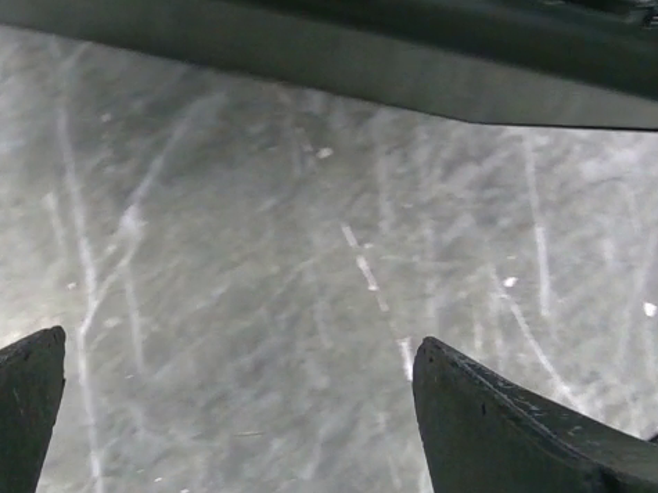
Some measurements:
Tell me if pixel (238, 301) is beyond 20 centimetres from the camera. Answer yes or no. Yes.
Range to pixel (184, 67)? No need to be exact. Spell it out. Thirty-four centimetres.
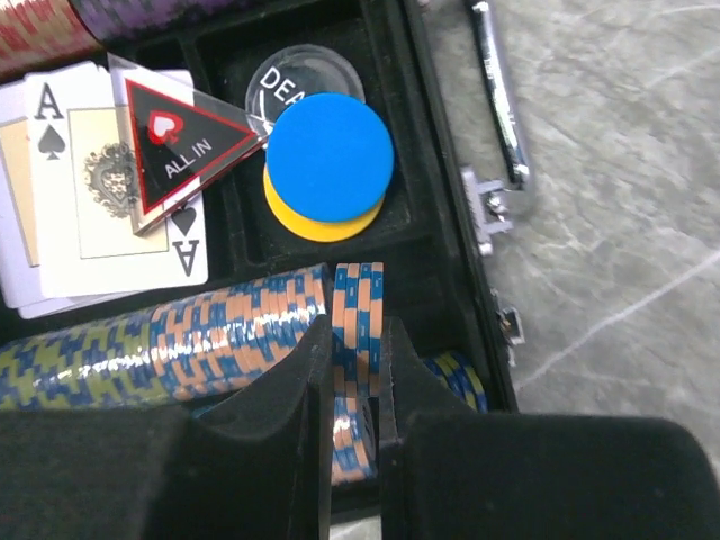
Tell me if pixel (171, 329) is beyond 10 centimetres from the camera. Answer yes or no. Yes.
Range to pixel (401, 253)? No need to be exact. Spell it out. Twenty centimetres.
